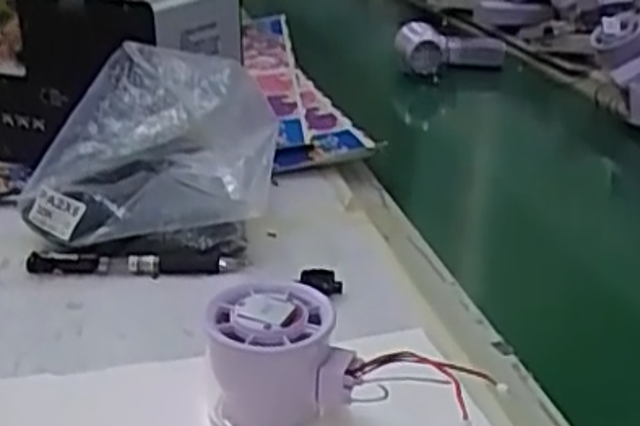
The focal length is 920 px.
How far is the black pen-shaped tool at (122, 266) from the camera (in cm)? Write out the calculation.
Opposite edges: (25, 264), (244, 266)
Actual size parallel to the image plane ~ 14.1 cm
Size in the image = sqrt((244 - 25)**2 + (266 - 264)**2) = 219 px
Distance = focal length * actual size / size in the image = 920 * 14.1 / 219 = 59.2 cm
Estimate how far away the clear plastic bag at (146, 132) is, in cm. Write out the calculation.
Opposite edges: (22, 190), (269, 190)
Actual size parallel to the image plane ~ 16.6 cm
Size in the image = 269 - 22 = 247 px
Distance = focal length * actual size / size in the image = 920 * 16.6 / 247 = 61.8 cm
